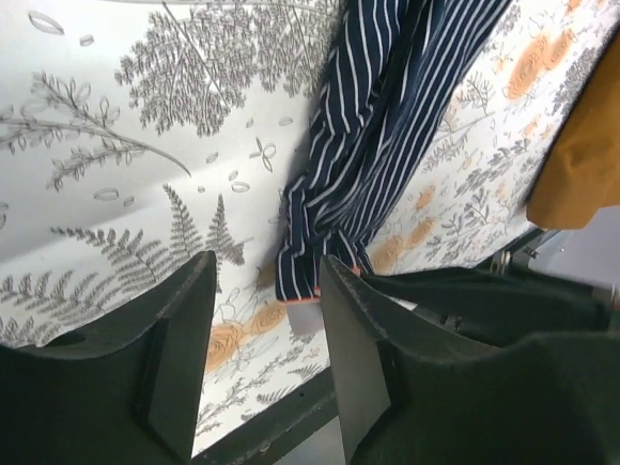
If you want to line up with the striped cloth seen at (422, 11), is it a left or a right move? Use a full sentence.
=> To center on the striped cloth seen at (422, 11), the arm must translate right.
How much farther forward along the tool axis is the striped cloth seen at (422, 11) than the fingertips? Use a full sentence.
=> The approach-axis offset between the TCP and the striped cloth seen at (422, 11) is 9.2 centimetres.
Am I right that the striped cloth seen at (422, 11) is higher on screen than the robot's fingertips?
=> Yes.
